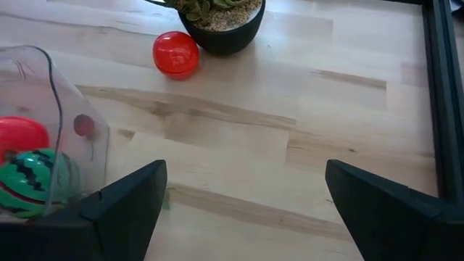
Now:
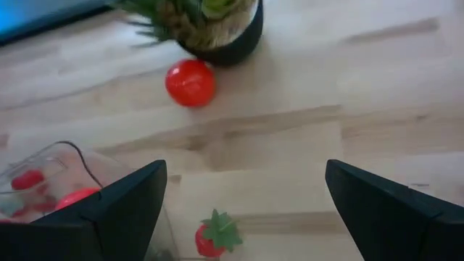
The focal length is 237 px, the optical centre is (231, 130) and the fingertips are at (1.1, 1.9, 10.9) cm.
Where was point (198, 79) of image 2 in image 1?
[185, 53]
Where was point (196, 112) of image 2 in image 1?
[171, 83]
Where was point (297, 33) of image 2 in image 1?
[283, 51]
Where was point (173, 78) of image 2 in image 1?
[162, 44]
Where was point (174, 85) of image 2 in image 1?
[161, 50]
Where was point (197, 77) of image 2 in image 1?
[185, 52]
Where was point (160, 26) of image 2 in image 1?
out of view
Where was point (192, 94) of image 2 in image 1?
[175, 64]
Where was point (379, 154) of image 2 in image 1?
[311, 168]
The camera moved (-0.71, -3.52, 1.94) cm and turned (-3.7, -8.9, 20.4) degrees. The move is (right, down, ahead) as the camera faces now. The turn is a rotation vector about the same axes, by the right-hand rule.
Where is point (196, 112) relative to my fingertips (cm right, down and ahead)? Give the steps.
Match in image 1: (171, 83)
Lens distortion: small
With the camera's turn undone = (171, 83) rotated by (3.7, 8.9, -20.4) degrees = (193, 86)
Parallax in y = 86 - 112 = -26 px
Pixels from centre = 86 - 130 = -44 px
Depth = (focal length × move down - pixels from centre × move ahead) / parallax = (237 × (-3.52) - (-44) × 1.94) / (-26) = (-834.24 - (-85.36)) / (-26) = -748.88 / (-26) = 28.8 cm
Right of the camera = (x - centre x) × depth / focal length = (196 - 231) × 28.8 / 237 = -4.3 cm
Down from the camera = (y - centre y) × depth / focal length = (112 - 130) × 28.8 / 237 = -2.2 cm
From the fingertips = (right, down, depth) - fingertips = (-4.3, -2.2, 28.8) - (1.1, 1.9, 10.9) = (-5.4, -4.1, 17.9) cm
Between the fingers? no
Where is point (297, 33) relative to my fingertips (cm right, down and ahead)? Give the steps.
Match in image 1: (283, 51)
Lens distortion: small
With the camera's turn undone = (283, 51) rotated by (3.7, 8.9, -20.4) degrees = (288, 10)
Parallax in y = 10 - 33 = -23 px
Pixels from centre = 10 - 130 = -120 px
Depth = (focal length × move down - pixels from centre × move ahead) / parallax = (237 × (-3.52) - (-120) × 1.94) / (-23) = (-834.24 - (-232.8)) / (-23) = -601.44 / (-23) = 26.1 cm
Right of the camera = (x - centre x) × depth / focal length = (297 - 231) × 26.1 / 237 = 7.3 cm
Down from the camera = (y - centre y) × depth / focal length = (33 - 130) × 26.1 / 237 = -10.7 cm
From the fingertips = (right, down, depth) - fingertips = (7.3, -10.7, 26.1) - (1.1, 1.9, 10.9) = (6.2, -12.6, 15.2) cm
Between the fingers? no
